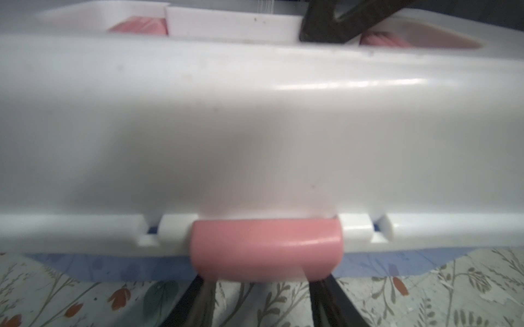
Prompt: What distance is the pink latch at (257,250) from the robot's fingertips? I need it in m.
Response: Roughly 0.044 m.

